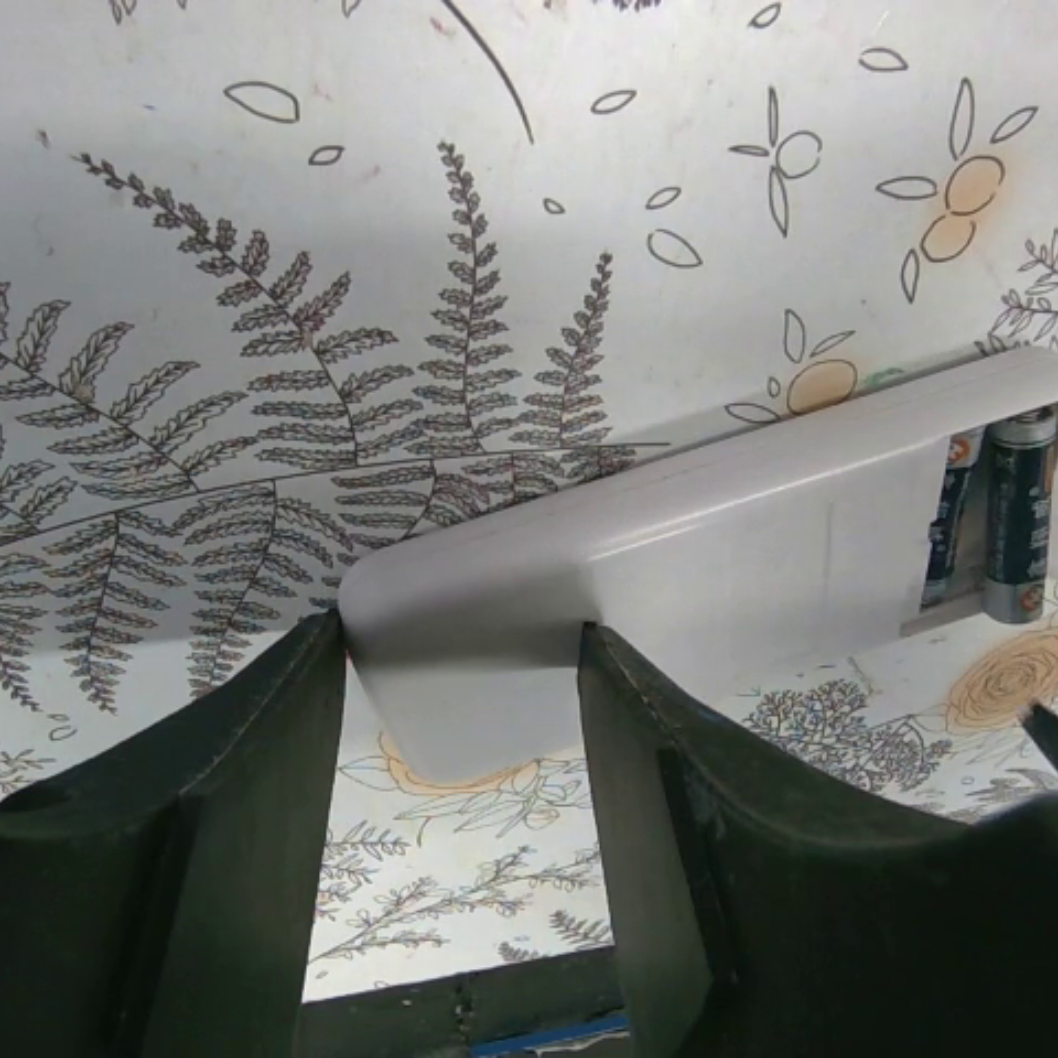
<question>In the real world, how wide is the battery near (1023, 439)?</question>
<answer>about 11 millimeters</answer>
